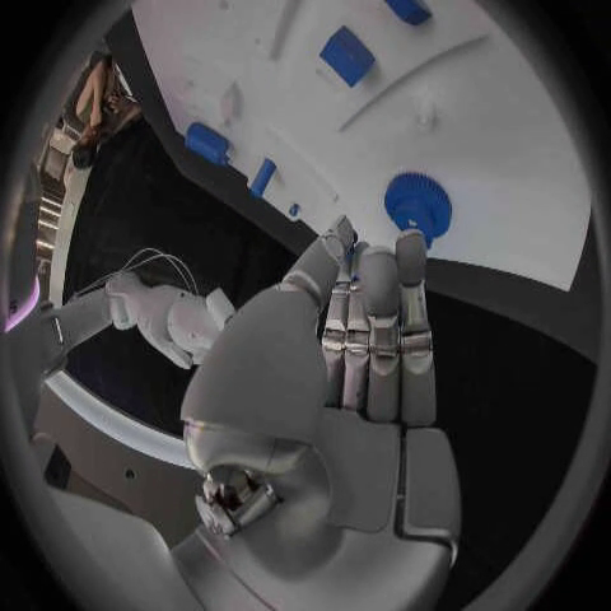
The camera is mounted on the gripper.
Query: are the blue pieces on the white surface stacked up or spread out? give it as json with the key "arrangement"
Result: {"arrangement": "spread out"}
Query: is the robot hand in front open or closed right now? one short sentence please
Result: the thumb and a finger are pinched together while the other fingers are stretched out, so it's only partly closed.
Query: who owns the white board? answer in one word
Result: unknown
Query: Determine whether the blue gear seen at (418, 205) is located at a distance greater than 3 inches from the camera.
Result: yes
